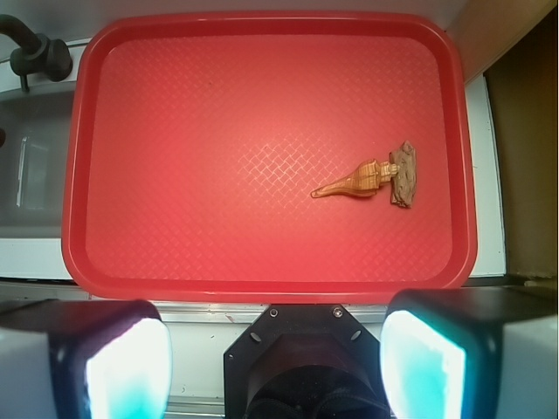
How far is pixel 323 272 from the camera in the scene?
272 millimetres

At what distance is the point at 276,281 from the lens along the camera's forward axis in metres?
0.272

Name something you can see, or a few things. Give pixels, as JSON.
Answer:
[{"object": "red tray", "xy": [263, 285]}, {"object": "dark faucet", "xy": [35, 54]}, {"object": "metal sink counter", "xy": [26, 257]}, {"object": "shell", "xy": [357, 182]}]
